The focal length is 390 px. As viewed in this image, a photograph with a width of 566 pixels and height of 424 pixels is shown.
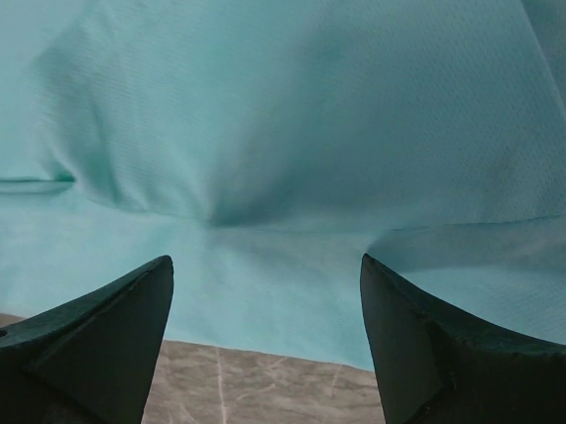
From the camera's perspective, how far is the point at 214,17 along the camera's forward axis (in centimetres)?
12.7

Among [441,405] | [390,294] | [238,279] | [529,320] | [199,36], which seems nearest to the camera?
[441,405]

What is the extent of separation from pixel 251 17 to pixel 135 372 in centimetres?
11.3

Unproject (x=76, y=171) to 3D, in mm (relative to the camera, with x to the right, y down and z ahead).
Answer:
(-93, -18, 173)

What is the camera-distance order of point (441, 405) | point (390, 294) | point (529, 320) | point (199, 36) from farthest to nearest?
point (529, 320) > point (199, 36) > point (390, 294) > point (441, 405)

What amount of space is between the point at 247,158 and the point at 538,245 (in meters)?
0.111

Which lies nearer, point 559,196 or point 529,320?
point 559,196

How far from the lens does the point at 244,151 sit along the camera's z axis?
0.494 ft

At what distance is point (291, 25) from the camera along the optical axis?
0.121 m

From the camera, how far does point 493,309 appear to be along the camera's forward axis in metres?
0.160

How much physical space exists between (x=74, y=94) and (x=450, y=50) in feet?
0.469

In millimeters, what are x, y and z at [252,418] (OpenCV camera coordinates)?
(-23, 154, 285)

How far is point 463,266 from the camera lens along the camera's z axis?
15.3cm

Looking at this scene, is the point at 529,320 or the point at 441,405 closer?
the point at 441,405

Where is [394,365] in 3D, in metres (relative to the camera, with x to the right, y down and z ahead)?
(0.030, 0.041, 0.104)

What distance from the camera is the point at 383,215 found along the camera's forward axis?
150 mm

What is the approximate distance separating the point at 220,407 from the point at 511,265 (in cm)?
23.5

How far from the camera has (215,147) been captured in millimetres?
152

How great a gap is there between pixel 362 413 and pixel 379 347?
14.5 cm

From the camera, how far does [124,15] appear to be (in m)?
0.136

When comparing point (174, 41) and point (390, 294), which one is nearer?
point (390, 294)

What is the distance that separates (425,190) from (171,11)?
0.107 metres

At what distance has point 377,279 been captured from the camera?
0.121 metres
